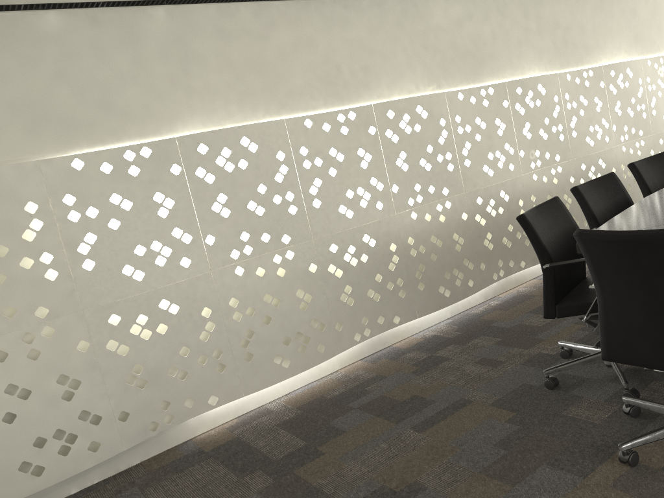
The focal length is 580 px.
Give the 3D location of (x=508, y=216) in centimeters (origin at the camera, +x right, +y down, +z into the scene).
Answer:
(121, -22, 394)

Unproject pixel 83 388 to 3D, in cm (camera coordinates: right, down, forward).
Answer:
(-106, 60, 245)

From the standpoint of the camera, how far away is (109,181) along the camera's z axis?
99.6 inches

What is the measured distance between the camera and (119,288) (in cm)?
252

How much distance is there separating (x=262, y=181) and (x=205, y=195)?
314mm

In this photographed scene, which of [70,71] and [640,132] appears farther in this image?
[640,132]

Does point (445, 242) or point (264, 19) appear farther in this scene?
point (445, 242)

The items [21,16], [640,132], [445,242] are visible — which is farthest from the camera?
[640,132]

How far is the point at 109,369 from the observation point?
2508mm

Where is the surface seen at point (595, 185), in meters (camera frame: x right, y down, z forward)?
(1.35, -0.32, 2.93)

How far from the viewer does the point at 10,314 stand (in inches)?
92.7

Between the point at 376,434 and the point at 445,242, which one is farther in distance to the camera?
the point at 445,242

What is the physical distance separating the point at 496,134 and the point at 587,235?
2.29 metres

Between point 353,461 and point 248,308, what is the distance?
1.03 m

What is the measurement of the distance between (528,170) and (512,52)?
847 millimetres

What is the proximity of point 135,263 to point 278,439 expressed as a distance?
39.6 inches

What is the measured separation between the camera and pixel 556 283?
92.3 inches

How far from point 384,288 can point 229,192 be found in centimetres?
110

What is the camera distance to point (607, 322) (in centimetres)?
183

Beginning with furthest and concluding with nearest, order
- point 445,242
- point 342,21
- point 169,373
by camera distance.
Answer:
point 445,242
point 342,21
point 169,373

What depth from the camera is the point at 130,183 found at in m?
2.58

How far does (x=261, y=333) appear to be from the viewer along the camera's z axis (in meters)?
2.91

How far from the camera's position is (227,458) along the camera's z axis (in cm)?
248
